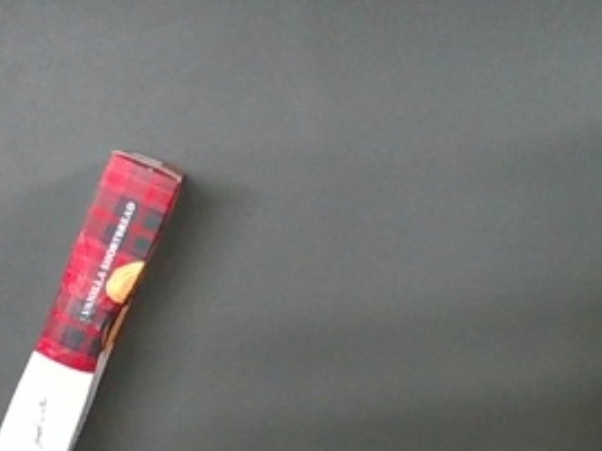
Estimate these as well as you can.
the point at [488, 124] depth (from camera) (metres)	0.573
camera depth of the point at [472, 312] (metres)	0.582
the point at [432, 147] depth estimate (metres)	0.570
